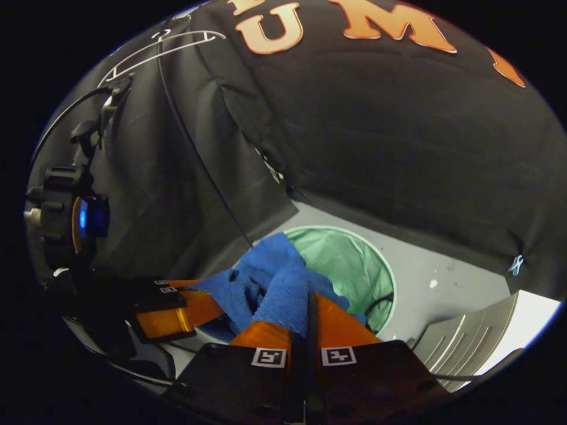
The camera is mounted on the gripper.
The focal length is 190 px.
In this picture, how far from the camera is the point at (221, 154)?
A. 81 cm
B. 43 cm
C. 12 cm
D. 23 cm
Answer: A. 81 cm
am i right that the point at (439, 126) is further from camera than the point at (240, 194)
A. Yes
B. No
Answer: B. No
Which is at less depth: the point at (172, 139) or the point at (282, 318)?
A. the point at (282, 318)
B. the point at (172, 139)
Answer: A. the point at (282, 318)
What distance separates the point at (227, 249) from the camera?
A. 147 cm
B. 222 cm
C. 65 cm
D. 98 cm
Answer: D. 98 cm
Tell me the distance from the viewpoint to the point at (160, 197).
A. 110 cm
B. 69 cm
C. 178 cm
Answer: B. 69 cm
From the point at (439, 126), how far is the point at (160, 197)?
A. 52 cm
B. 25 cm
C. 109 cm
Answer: C. 109 cm
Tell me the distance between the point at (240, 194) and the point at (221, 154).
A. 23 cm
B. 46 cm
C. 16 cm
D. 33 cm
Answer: A. 23 cm
